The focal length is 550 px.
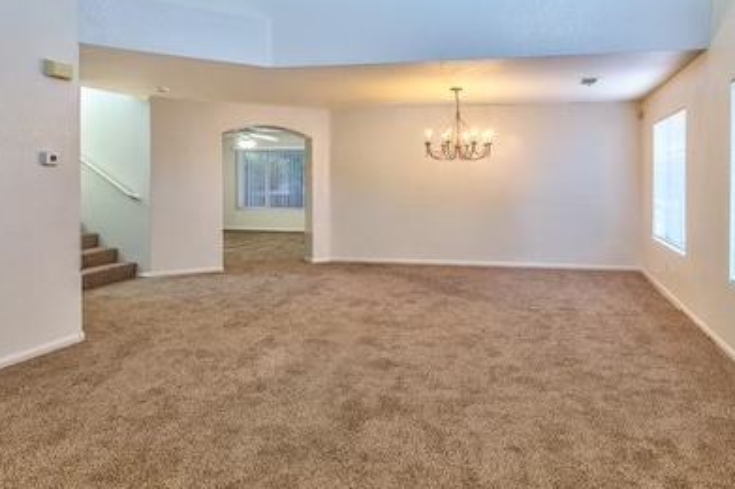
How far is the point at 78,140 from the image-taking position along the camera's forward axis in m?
4.15

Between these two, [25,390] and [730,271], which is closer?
[25,390]

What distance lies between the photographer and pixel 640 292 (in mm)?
6199

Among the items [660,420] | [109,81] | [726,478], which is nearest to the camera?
[726,478]

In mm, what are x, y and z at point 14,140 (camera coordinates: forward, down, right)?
(3607, -710, -2390)

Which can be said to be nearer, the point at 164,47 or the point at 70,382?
the point at 70,382

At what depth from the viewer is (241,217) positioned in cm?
1286

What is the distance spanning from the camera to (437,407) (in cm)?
313

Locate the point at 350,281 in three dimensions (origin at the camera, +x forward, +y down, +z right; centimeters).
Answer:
(687, 43, -22)

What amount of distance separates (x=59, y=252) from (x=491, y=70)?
159 inches

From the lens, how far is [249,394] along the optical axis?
10.8 feet

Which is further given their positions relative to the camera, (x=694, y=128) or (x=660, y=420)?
(x=694, y=128)

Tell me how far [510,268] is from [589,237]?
3.76ft

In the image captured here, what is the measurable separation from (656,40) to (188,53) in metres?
3.81

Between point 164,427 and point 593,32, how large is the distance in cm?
417

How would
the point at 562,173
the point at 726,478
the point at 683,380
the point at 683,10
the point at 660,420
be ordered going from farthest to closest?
the point at 562,173 > the point at 683,10 > the point at 683,380 > the point at 660,420 > the point at 726,478

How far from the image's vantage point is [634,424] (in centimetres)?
294

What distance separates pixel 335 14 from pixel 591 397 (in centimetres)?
359

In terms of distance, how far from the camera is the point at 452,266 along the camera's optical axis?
8.00m

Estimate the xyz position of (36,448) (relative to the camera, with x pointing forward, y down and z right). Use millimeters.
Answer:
(2621, 947, -1553)

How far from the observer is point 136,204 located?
6.99 meters

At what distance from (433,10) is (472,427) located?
3380 mm

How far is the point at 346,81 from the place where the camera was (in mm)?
5749
